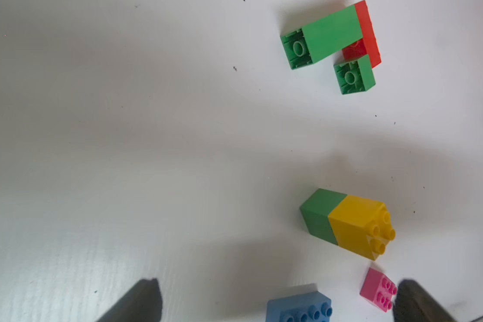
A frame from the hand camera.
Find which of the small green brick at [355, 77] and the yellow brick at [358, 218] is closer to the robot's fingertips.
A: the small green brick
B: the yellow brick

B

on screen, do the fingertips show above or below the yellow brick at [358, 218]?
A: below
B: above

A

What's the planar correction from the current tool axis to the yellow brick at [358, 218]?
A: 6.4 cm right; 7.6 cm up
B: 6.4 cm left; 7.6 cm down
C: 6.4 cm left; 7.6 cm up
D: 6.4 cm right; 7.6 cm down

D

